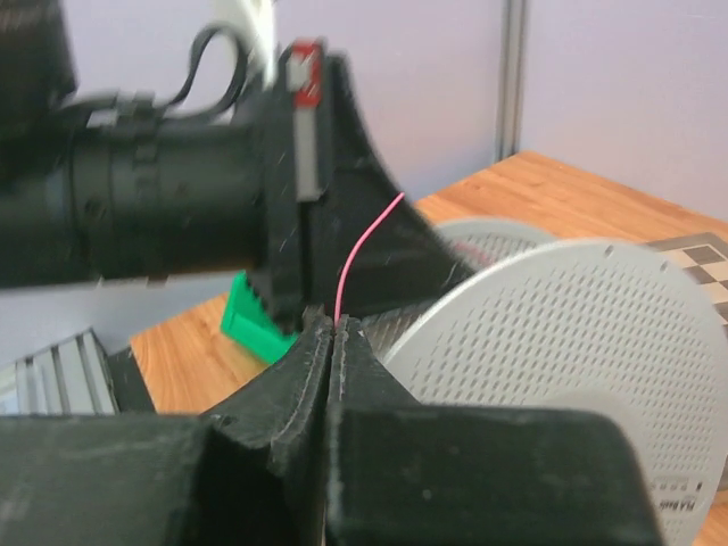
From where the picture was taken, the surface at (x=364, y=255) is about 18.9 cm away.
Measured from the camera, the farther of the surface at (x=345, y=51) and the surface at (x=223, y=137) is the surface at (x=345, y=51).
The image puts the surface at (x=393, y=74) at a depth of 68.5 cm.
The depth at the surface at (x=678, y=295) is 18.4 cm.
